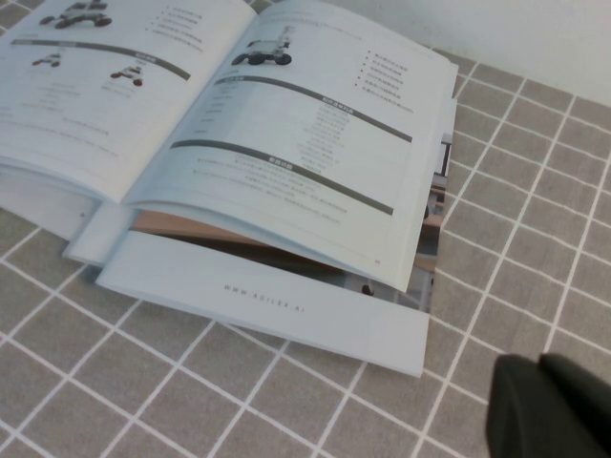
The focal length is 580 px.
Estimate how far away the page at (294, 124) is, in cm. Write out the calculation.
Real size ≈ 19.7 cm
Edges: (206, 97), (433, 168)
Size in the image = √((433 − 206)² + (168 − 97)²) = 238 px
Depth = focal length × real size / size in the image = 580 × 19.7 / 238 = 48.0 cm
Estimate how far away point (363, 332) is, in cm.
37.1
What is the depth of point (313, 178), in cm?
42.5
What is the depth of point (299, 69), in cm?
49.9
